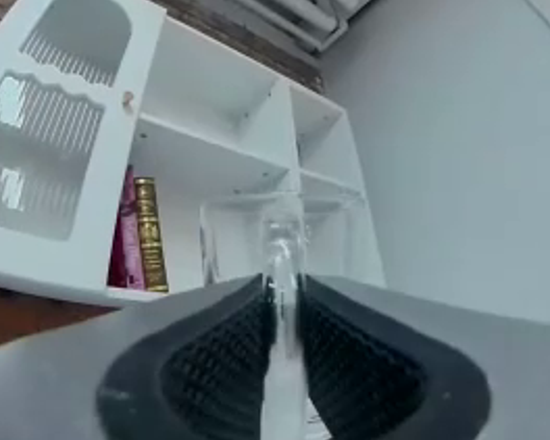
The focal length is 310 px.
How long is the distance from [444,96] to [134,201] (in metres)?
1.139

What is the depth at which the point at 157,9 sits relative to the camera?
61.5 centimetres

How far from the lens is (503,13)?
0.869 metres

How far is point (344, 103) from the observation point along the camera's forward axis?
1479mm

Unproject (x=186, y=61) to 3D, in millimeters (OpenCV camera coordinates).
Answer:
(-252, -430, 776)

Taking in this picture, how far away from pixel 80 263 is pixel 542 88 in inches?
51.09

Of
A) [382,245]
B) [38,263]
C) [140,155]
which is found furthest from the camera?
[382,245]

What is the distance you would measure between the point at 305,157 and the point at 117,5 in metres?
0.809

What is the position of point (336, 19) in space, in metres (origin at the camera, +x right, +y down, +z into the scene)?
(0.315, -0.969, 1.317)

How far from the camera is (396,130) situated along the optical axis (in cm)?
123.4

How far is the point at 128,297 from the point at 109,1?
61.2cm

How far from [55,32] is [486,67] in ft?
4.376

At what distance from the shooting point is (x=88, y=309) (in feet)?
2.209

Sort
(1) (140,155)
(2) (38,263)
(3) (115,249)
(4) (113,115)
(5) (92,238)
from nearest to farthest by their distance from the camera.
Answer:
(2) (38,263), (5) (92,238), (4) (113,115), (3) (115,249), (1) (140,155)

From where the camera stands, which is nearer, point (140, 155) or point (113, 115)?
point (113, 115)

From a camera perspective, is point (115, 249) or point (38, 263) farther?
point (115, 249)

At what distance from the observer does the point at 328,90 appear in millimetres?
1575

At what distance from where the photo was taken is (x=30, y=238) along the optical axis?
381 millimetres

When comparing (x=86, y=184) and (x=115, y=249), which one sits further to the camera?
(x=115, y=249)

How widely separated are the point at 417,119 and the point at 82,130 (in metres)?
1.170

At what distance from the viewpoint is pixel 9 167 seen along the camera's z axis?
0.378 m

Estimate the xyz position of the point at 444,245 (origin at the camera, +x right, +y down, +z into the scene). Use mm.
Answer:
(577, 108, 1037)

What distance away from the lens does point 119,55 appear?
1.743 ft
